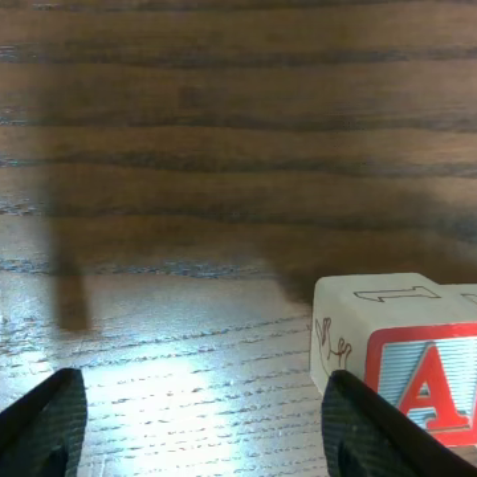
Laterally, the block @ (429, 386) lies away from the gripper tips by 4.7 cm right.
